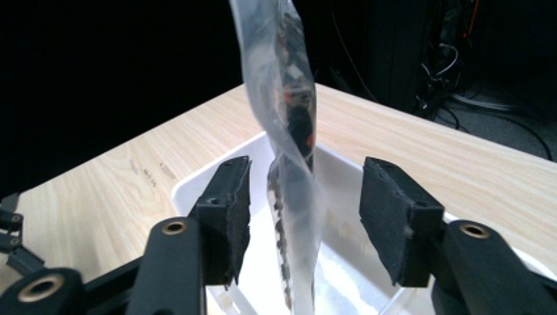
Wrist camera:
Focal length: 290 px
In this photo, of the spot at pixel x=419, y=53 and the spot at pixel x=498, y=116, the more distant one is the spot at pixel x=498, y=116.
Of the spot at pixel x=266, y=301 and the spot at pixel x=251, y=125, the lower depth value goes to the spot at pixel x=266, y=301.
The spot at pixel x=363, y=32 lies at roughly 126.3 cm from the camera.
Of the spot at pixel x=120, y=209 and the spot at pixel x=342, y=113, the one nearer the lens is the spot at pixel x=120, y=209.
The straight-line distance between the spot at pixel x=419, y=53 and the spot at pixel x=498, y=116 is 62.5 cm.
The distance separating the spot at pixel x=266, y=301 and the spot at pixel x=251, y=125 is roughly 28.5 cm.
